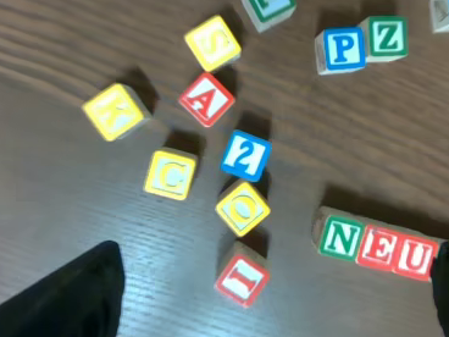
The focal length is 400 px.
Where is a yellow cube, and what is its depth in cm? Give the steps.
Position in the image: (214, 44)
Edges: (201, 25), (225, 63)
Size in the image = √((225 - 201)² + (63 - 25)²) = 45 px
Real size ≈ 3.2 cm
Depth = focal length × real size / size in the image = 400 × 3.2 / 45 = 28.4 cm
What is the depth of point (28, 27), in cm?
29.4
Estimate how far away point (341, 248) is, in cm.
29.4
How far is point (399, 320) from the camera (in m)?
0.332
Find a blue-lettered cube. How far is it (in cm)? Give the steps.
Position in the image: (341, 57)
Edges: (338, 29), (342, 72)
Size in the image = √((342 - 338)² + (72 - 29)²) = 43 px
Real size ≈ 3.2 cm
Depth = focal length × real size / size in the image = 400 × 3.2 / 43 = 29.8 cm
